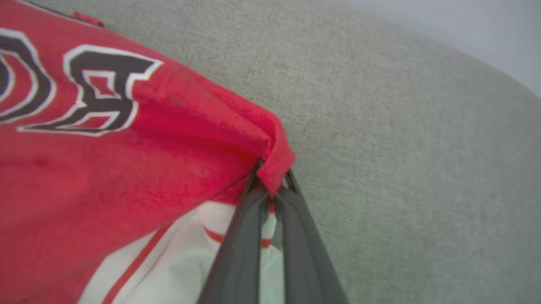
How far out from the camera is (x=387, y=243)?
0.128 metres

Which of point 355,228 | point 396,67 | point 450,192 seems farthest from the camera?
point 396,67

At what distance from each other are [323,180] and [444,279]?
0.109m

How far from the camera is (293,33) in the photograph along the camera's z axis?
155 millimetres

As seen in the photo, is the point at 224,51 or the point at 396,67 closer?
the point at 224,51

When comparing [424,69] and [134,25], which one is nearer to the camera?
[134,25]

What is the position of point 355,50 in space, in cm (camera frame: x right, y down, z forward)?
(6.9, -8.0, 16.4)

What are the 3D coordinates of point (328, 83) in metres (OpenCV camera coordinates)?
(0.042, -0.048, 0.148)

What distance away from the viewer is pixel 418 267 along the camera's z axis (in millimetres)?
129

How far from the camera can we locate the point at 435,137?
157 millimetres

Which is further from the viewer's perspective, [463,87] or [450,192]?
[463,87]

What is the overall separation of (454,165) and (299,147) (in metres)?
0.129

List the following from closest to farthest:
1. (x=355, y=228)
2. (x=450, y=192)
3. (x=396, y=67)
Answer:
(x=355, y=228) → (x=450, y=192) → (x=396, y=67)

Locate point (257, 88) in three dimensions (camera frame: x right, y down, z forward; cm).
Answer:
(-0.8, -4.0, 13.4)

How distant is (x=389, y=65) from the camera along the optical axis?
0.551 feet

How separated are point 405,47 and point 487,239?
0.169 meters

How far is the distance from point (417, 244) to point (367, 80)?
0.121 meters

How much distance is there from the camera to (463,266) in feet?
0.450

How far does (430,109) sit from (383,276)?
0.437 ft

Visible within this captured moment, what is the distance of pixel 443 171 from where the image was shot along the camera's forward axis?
5.94 inches

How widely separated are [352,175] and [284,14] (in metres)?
0.132

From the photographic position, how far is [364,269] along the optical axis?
122 mm

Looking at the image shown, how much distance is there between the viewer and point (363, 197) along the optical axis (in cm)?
13.1
